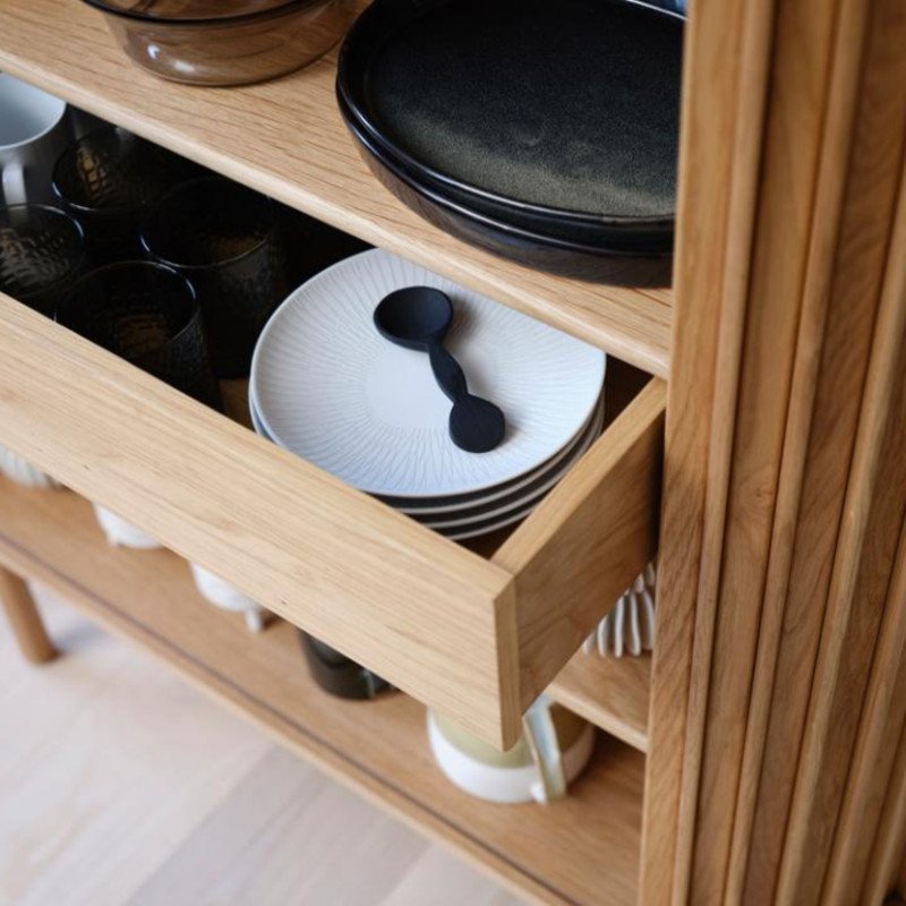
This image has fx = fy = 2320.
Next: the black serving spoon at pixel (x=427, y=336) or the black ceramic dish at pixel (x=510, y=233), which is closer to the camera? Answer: black ceramic dish
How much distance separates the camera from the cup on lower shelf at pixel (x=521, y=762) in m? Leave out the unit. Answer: 1.65
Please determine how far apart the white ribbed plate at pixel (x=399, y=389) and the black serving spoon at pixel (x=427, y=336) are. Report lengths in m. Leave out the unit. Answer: 0.04
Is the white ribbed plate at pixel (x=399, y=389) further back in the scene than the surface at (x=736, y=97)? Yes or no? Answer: yes
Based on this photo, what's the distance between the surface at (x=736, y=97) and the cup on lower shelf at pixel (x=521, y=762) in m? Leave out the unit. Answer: 0.71
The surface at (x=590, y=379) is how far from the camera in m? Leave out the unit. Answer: 1.35
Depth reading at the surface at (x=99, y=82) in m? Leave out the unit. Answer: 1.36
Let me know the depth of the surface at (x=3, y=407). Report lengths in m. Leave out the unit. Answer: 1.37
